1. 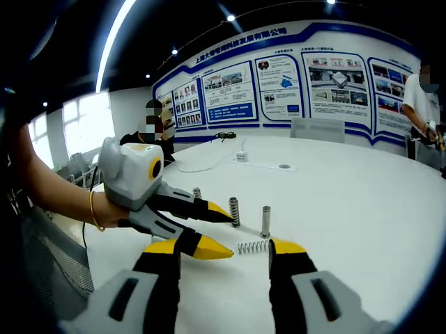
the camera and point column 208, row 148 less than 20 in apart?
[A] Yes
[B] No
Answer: B
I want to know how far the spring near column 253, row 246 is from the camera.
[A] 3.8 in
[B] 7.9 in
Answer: B
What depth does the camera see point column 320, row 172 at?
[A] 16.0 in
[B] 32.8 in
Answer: A
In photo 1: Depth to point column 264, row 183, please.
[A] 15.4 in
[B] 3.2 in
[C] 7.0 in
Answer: A
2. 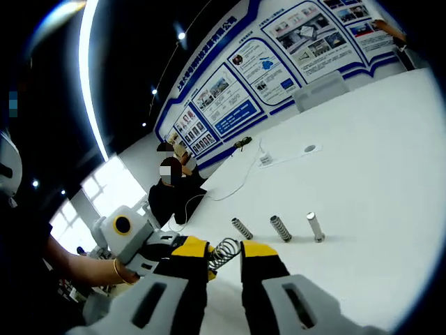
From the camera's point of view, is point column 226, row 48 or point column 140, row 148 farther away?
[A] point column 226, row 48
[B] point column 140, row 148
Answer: B
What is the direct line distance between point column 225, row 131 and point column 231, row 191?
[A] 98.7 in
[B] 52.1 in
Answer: A
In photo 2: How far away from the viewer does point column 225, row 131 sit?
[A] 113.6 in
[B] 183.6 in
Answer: A
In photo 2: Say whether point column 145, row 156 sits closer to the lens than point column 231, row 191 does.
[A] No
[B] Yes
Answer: A
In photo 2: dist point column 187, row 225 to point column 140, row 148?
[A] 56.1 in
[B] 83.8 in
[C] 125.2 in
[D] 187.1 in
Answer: D
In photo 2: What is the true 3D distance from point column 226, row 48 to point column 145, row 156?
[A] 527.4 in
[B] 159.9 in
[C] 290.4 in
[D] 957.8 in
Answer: B
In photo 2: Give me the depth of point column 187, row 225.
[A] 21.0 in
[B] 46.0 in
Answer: A
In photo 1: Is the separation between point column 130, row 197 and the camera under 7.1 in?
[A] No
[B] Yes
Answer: B
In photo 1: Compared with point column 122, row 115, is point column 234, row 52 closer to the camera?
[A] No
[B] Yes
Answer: B
